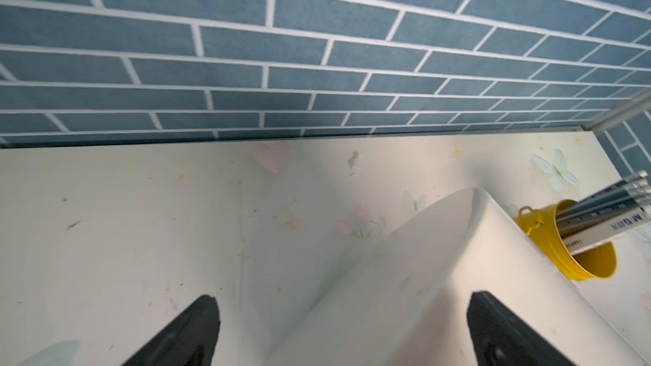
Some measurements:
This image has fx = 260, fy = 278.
Question: Quick sanity check: is the yellow bucket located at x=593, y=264 closer than 0.23 meters to the end effector tips?
A) Yes
B) No
Answer: B)

